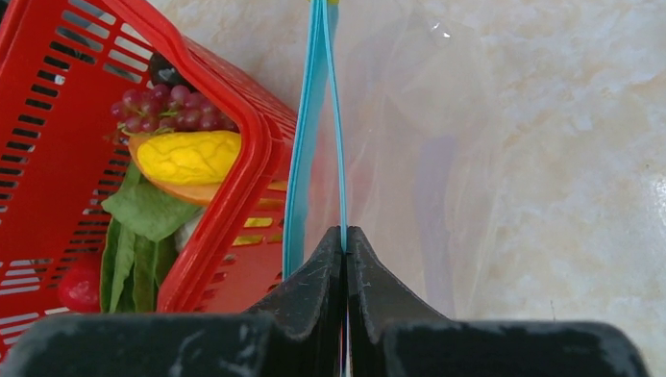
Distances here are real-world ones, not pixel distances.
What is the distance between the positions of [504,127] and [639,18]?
0.139 meters

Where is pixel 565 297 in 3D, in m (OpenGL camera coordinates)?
(0.199, -0.094, -0.345)

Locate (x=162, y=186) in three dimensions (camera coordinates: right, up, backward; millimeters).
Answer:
(-159, 2, -399)

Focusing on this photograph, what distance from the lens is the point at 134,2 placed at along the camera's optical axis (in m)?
0.281

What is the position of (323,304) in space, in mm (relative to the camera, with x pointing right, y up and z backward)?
(-2, -23, -83)

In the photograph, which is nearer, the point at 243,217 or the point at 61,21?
the point at 243,217

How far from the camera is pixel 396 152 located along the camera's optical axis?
0.397 metres

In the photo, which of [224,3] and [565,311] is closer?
[565,311]

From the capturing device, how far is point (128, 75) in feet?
1.523

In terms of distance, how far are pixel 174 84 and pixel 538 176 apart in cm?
36.5

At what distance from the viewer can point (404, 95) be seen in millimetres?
400

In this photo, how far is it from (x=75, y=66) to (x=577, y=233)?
495mm

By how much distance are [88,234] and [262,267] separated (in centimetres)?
33.9

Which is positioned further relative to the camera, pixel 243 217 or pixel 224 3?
pixel 224 3

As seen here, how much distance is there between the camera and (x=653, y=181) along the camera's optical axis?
12.46 inches

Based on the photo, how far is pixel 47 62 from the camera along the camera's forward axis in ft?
1.347

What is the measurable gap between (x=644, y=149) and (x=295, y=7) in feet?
1.333

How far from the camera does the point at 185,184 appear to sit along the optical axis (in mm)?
379

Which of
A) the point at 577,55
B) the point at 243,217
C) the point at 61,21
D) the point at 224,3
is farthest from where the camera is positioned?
the point at 224,3

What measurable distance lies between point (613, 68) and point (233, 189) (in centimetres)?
32.9

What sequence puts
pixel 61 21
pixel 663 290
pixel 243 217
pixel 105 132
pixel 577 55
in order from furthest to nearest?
pixel 105 132
pixel 61 21
pixel 577 55
pixel 663 290
pixel 243 217

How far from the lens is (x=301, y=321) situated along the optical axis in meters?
0.072

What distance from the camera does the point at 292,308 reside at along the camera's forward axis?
0.080 m
